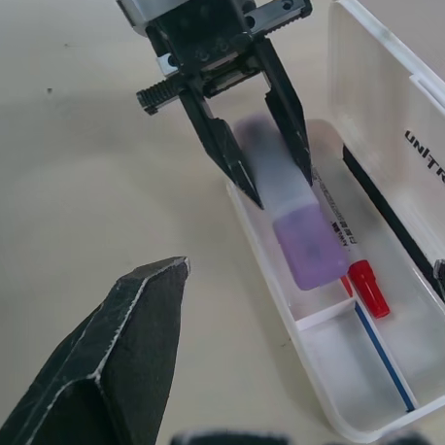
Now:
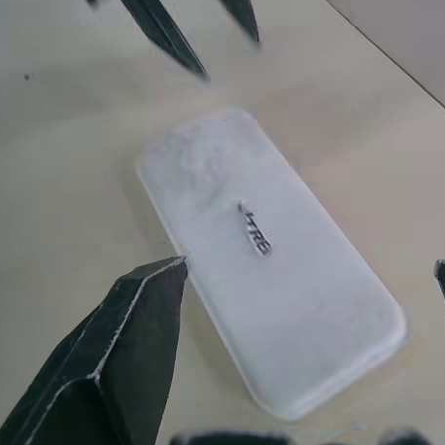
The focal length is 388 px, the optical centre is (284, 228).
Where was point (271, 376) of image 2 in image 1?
[338, 399]
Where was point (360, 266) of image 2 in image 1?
[415, 280]
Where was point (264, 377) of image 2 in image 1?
[331, 400]
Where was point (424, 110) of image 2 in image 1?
out of view
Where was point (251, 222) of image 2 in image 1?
hidden
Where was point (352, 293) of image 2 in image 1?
[410, 309]
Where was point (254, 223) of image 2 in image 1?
hidden
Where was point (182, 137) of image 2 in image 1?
hidden
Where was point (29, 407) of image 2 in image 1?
on the gripper
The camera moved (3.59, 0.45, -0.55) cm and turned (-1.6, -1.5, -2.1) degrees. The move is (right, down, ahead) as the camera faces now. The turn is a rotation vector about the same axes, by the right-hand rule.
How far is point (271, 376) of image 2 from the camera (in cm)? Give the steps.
In image 1: (338, 399)
Lens distortion: small
Corrected for the turn = (338, 399) rotated by (1.6, 1.5, 2.1) degrees = (342, 389)
Shift in x = 342 - 271 = 71 px
Pixels from centre = 342 - 284 = 58 px
Depth = (focal length * move right - pixels from centre * move ahead) / shift = (388 * 3.59 - 58 * (-0.55)) / 71 = (1392.92 - (-31.9)) / 71 = 1424.82 / 71 = 20.1 cm
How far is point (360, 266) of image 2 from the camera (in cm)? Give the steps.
In image 1: (415, 280)
Lens distortion: small
Corrected for the turn = (415, 280) rotated by (1.6, 1.5, 2.1) degrees = (424, 274)
Shift in x = 424 - 360 = 64 px
Pixels from centre = 424 - 284 = 140 px
Depth = (focal length * move right - pixels from centre * move ahead) / shift = (388 * 3.59 - 140 * (-0.55)) / 64 = (1392.92 - (-77)) / 64 = 1469.92 / 64 = 23.0 cm
